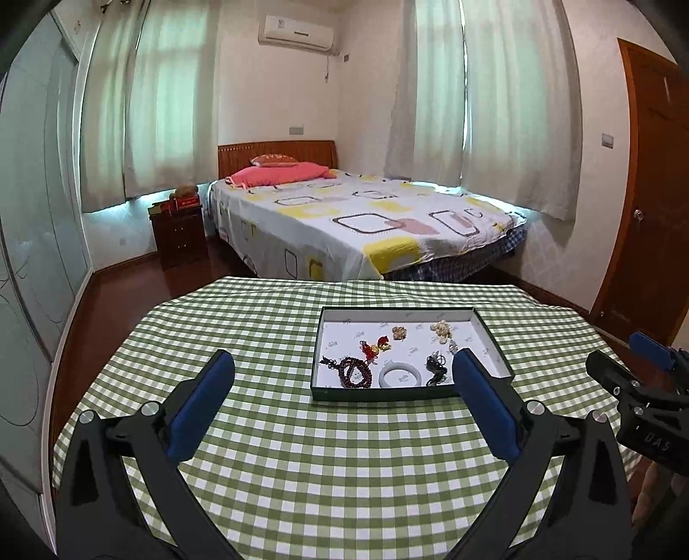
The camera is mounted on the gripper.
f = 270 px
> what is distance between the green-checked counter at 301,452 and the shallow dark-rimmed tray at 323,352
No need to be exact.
Approximately 201 millimetres
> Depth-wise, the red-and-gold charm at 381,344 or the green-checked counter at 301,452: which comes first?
The green-checked counter
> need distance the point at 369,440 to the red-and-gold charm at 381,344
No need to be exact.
Approximately 199 millimetres
